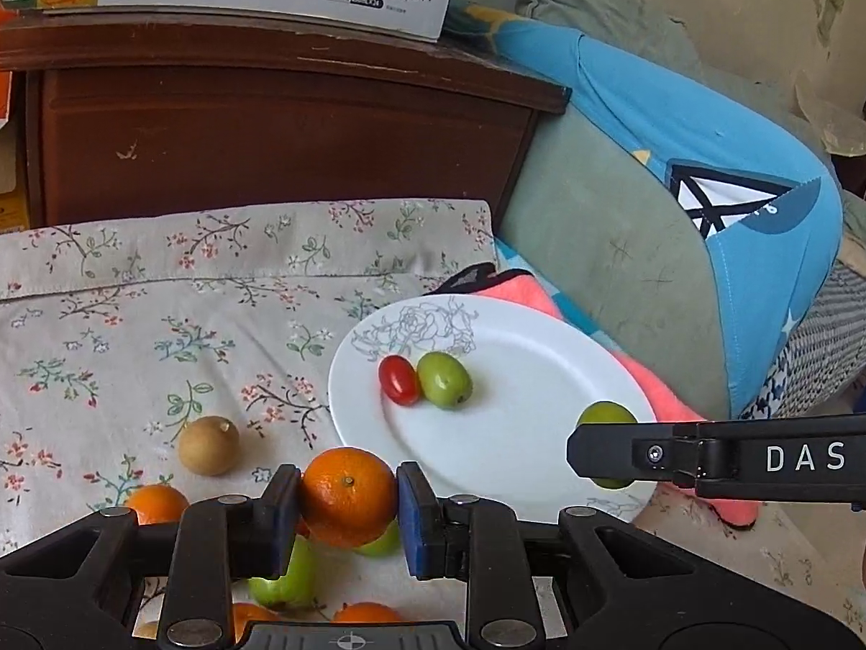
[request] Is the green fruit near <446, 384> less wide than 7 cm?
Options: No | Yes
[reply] Yes
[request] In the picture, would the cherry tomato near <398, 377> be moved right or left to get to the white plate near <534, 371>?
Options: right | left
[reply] right
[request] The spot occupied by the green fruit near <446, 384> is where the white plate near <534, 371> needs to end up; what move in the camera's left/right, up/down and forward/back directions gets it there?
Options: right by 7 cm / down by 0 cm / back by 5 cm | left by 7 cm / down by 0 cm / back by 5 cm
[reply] left by 7 cm / down by 0 cm / back by 5 cm
